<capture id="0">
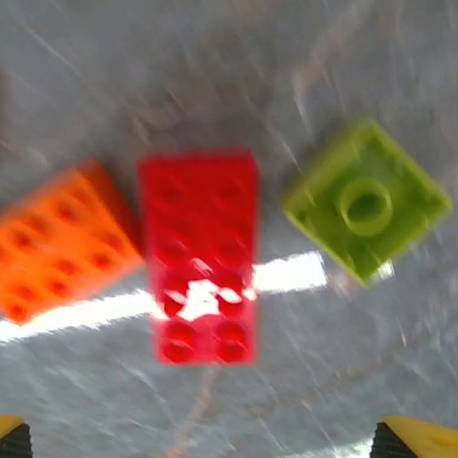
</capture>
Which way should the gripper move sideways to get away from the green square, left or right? Left
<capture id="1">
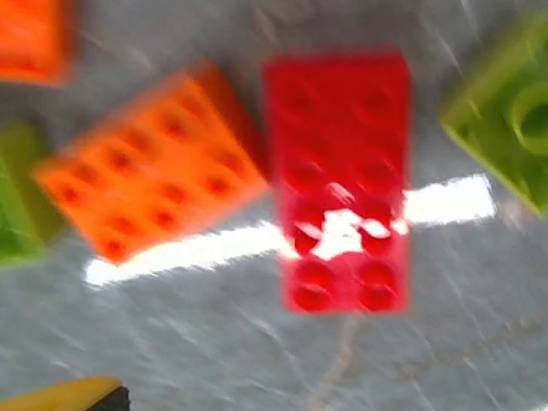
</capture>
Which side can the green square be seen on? Right
